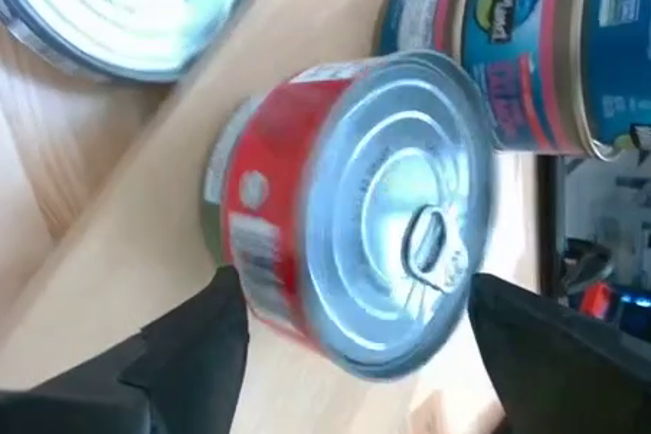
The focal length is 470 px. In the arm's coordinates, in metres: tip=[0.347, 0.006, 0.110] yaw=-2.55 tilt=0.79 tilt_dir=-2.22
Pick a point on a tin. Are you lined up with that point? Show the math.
Tin: pixel (120, 13)
Going straight down, the gripper lands at: (341, 283)
Gap right in the picture ≈ -0.025 m
Gap up in the picture ≈ 0.074 m
Picture right, in the arm's axes = (cos(yaw), sin(yaw)) = (cos(-2.55), sin(-2.55)) = (-0.830, -0.558)
Picture up, in the arm's axes = (-sin(yaw), cos(yaw)) = (0.558, -0.830)
Move = gap right × picture right + gap up × picture up = -0.025 × (-0.830, -0.558) + 0.074 × (0.558, -0.830) = (0.062, -0.047) m
Target = tip + move = (0.347, 0.006) + (0.062, -0.047) = (0.409, -0.041) m
Length of the move = √(0.062² + (-0.047)²) = 0.078 m
Lined up (within 0.02 m)? 0.078 ≥ 0.02, so no
